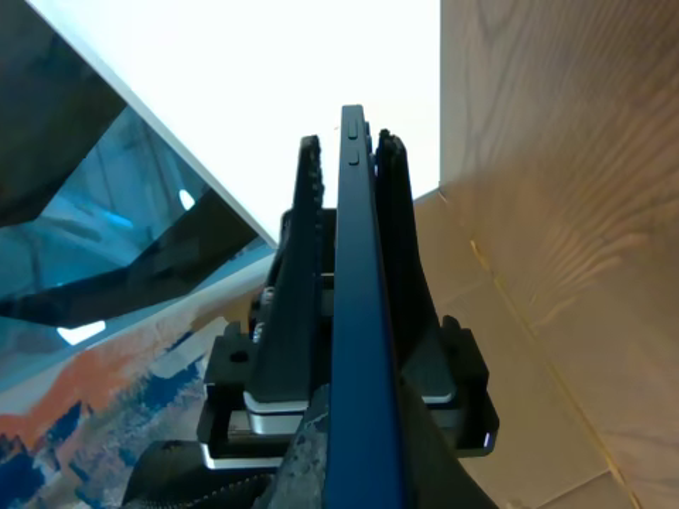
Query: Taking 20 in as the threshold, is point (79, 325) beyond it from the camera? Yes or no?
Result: yes
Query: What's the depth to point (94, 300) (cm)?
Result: 92.5
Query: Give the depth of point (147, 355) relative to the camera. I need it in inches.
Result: 36.6
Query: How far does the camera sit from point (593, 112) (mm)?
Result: 360
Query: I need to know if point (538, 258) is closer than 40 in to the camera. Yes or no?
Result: yes
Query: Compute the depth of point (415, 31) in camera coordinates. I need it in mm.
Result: 545
